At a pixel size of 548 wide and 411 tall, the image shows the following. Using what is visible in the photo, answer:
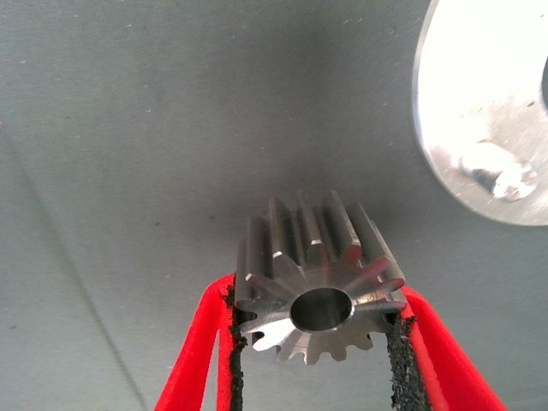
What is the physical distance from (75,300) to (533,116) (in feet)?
0.70

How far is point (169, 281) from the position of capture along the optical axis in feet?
0.52

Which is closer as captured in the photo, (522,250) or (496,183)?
(496,183)

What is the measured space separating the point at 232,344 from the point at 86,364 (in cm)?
15.7

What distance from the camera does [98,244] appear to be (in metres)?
0.15

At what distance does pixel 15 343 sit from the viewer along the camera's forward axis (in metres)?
0.17

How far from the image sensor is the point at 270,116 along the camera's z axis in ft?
0.41

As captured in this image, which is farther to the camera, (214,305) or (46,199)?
(46,199)

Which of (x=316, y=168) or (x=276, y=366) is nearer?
(x=316, y=168)

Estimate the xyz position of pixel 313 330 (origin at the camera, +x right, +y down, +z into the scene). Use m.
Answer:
(0.009, 0.031, 0.084)

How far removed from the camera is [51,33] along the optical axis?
107mm

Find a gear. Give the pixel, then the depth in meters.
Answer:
(318, 287), 0.077 meters

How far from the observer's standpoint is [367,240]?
0.258 ft

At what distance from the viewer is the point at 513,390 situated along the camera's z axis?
0.22 m

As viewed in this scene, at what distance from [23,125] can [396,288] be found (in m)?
0.14

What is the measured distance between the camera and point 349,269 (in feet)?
0.24

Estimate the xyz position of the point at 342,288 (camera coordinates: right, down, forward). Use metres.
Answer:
(0.014, 0.018, 0.077)

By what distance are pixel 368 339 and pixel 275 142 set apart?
3.04 inches
